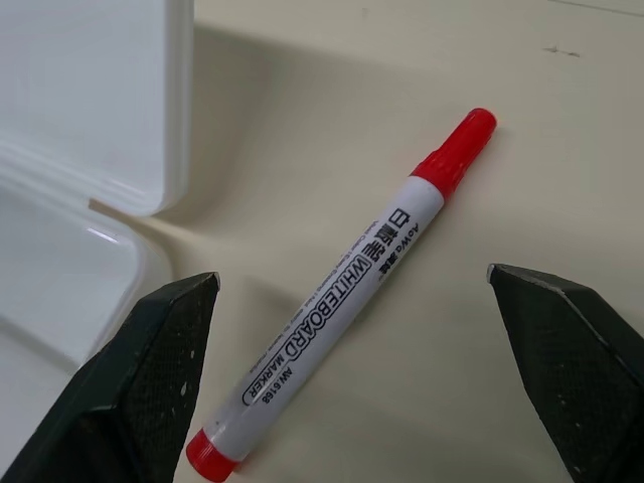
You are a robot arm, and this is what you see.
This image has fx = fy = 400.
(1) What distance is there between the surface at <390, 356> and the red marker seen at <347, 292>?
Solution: approx. 23 millimetres
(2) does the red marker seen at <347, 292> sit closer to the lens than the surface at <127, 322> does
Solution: no
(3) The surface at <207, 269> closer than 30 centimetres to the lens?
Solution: yes
